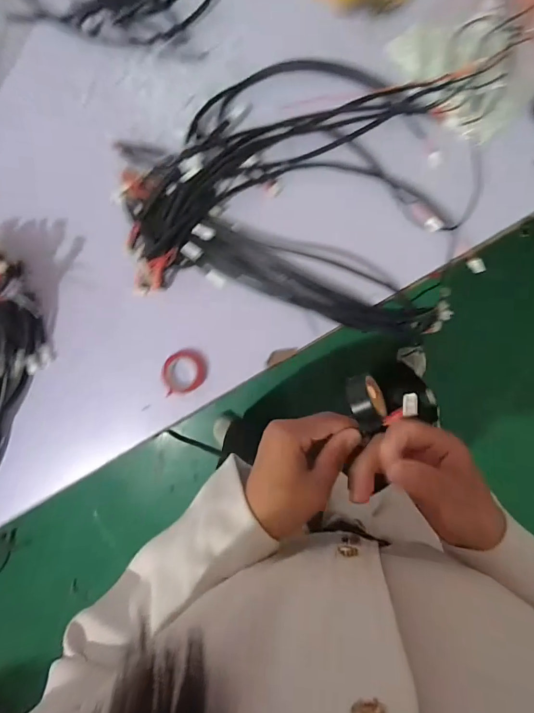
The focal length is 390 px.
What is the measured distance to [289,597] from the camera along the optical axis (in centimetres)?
26.5

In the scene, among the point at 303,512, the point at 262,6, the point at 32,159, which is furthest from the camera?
the point at 32,159

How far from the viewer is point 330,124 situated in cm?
51.0

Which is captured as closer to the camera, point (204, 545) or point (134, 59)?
point (204, 545)

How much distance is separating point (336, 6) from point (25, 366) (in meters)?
0.676

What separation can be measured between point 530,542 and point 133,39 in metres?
0.769

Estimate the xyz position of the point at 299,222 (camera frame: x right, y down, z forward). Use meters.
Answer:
(0.050, -0.202, 0.550)

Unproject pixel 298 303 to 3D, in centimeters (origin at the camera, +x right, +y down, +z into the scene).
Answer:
(4.6, -7.9, 54.1)

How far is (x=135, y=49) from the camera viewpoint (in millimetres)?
531

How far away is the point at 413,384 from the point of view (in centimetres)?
120.3

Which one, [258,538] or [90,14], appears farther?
[90,14]

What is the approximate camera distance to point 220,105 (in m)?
0.519

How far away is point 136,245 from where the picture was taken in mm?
551

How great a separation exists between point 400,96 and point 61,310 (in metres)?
0.582

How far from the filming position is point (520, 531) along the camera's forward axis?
0.315 metres

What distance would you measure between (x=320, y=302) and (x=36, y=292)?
410 millimetres

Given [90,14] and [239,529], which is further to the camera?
[90,14]

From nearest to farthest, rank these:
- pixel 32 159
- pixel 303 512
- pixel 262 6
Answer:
pixel 303 512
pixel 262 6
pixel 32 159

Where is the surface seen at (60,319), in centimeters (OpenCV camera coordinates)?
(-30.9, -6.1, 59.8)

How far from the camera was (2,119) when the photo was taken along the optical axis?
0.585 m

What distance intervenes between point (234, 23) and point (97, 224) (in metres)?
0.364

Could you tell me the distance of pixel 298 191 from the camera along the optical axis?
531 mm

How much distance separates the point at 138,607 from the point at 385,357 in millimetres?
1030
